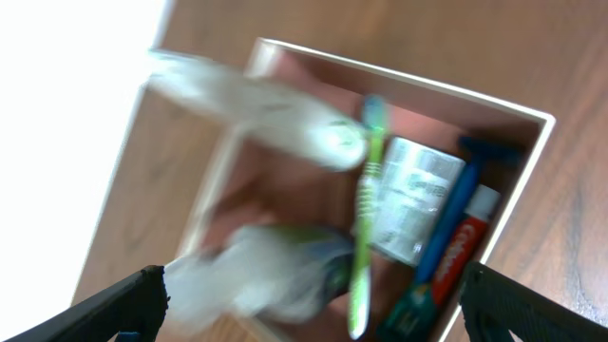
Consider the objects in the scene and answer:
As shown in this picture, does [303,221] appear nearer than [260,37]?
Yes

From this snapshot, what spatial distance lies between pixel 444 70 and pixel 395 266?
0.167 meters

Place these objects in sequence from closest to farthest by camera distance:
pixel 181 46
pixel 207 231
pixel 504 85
pixel 504 85 < pixel 207 231 < pixel 181 46

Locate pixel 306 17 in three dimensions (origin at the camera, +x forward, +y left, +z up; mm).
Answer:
(330, 0, 166)

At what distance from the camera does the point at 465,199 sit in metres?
0.217

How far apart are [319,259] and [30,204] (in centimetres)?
44.3

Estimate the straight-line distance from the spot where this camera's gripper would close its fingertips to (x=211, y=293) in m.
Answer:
0.084

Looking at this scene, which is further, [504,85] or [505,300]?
[504,85]

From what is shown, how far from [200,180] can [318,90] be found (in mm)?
191

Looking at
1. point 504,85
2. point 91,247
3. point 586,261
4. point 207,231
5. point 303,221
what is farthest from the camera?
point 91,247

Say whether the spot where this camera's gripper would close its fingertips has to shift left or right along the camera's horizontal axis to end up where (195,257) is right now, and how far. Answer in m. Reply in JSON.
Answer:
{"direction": "left", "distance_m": 0.061}

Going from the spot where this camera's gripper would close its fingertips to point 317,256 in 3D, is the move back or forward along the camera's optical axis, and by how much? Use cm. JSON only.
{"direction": "forward", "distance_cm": 11.9}

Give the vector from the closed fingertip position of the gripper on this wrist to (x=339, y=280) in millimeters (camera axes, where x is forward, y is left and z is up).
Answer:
(127, -25, -45)

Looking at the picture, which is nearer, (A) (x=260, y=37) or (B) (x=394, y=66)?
(B) (x=394, y=66)

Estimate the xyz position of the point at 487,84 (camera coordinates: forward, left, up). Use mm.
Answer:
(237, -141, 68)

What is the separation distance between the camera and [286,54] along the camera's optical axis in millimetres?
225

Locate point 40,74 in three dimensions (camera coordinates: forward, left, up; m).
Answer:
(0.385, 0.336, 0.123)

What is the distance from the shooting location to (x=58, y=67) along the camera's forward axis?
1.302 ft

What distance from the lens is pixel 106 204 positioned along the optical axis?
18.95 inches

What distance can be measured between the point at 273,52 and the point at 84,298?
510mm

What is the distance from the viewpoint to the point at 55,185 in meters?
0.437

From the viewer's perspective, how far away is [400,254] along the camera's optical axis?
0.230 metres

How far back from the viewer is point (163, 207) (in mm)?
412

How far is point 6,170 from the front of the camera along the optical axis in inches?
15.37

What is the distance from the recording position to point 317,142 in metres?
0.196

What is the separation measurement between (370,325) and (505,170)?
16.2 cm

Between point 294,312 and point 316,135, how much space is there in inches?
4.33
